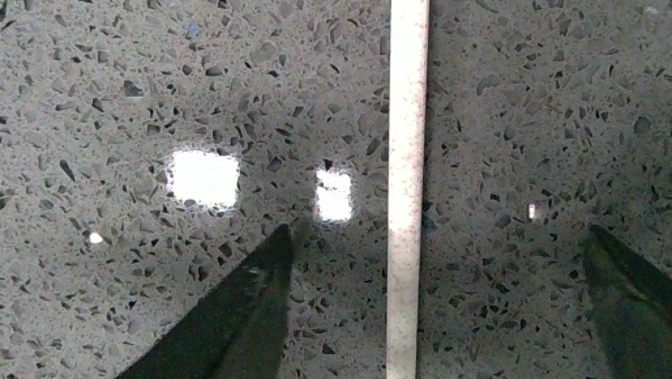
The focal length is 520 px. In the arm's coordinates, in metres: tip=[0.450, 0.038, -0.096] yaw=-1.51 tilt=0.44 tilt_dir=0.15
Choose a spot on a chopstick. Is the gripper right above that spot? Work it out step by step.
Chopstick: pixel (410, 118)
Going straight down, the gripper lands at: (426, 240)
Gap right in the picture ≈ -0.004 m
Gap up in the picture ≈ 0.024 m
Picture right, in the arm's axes = (cos(yaw), sin(yaw)) = (cos(-1.51), sin(-1.51)) = (0.061, -0.998)
Picture up, in the arm's axes = (-sin(yaw), cos(yaw)) = (0.998, 0.061)
Move = gap right × picture right + gap up × picture up = -0.004 × (0.061, -0.998) + 0.024 × (0.998, 0.061) = (0.024, 0.005) m
New position = tip + move = (0.450, 0.038) + (0.024, 0.005) = (0.474, 0.043) m
Length of the move = √(0.024² + 0.005²) = 0.025 m
Lined up (within 0.02 m)? 0.025 ≥ 0.02, so no
